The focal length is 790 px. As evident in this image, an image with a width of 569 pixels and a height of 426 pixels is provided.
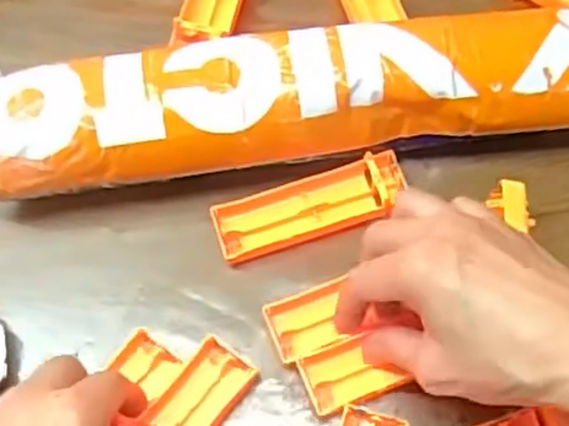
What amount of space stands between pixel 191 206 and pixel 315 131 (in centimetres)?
9.1

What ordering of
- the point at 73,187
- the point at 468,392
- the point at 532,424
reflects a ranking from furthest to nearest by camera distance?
the point at 73,187
the point at 532,424
the point at 468,392

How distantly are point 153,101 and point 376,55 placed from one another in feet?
0.389

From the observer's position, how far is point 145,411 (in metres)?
0.395

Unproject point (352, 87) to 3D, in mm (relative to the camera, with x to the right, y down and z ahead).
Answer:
(35, -65, 414)

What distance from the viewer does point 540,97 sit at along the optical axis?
422 mm

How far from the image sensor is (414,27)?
430 mm

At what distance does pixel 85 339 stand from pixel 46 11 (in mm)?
231

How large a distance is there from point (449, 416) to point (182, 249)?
174 mm

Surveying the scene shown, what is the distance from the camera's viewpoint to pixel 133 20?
1.735ft

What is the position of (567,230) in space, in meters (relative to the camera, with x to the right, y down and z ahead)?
(0.164, 0.010, 0.454)

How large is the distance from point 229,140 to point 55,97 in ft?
0.298

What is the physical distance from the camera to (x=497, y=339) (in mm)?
315

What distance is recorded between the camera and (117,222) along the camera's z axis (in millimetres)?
461

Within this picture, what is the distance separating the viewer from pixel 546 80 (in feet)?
1.372

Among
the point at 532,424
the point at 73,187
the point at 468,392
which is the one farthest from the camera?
the point at 73,187

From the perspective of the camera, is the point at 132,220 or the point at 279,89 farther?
the point at 132,220

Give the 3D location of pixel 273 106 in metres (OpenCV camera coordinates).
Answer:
(-0.006, -0.055, 0.414)

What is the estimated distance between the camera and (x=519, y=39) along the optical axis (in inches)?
16.60

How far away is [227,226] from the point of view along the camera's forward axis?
0.445 m

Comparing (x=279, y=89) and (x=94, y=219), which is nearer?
(x=279, y=89)

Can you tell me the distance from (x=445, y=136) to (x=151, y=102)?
0.535 ft

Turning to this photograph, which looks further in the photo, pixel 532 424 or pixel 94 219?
pixel 94 219
